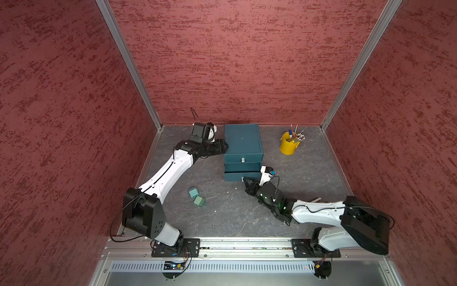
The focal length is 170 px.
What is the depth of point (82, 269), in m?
0.65
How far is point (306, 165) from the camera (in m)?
1.04
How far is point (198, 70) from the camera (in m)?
0.95
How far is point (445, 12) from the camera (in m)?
0.56
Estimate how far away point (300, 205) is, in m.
0.59
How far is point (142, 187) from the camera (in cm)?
45.4
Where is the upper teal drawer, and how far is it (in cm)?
(233, 158), 82.8 cm
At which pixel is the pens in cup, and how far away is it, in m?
(297, 137), 0.949 m
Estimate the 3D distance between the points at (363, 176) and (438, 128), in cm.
39.6
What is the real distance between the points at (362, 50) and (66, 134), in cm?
131.5
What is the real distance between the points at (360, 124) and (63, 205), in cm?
132.1
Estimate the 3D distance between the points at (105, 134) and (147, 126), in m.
0.39
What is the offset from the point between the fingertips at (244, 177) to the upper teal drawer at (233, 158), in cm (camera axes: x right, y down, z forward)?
-5.0, -9.4, 0.2
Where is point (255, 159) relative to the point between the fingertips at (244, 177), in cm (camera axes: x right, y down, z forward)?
5.4, -8.9, 1.2
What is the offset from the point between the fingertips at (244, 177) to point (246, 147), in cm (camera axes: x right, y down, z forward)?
1.1, -14.7, 0.8
